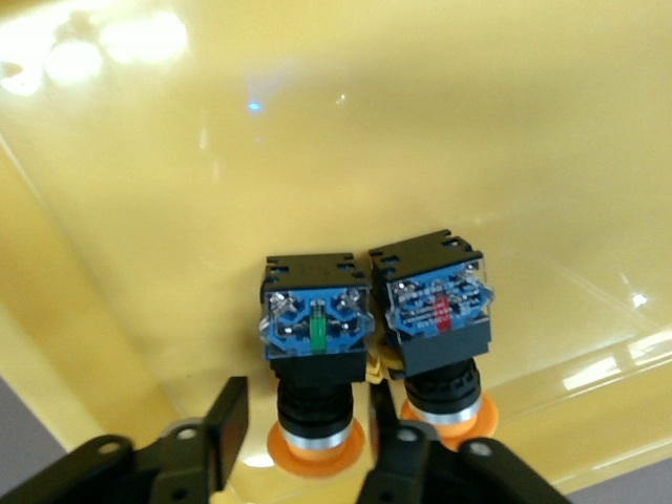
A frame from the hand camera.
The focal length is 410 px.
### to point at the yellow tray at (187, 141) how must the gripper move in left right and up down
Left 3.9 centimetres; up 10.0 centimetres.

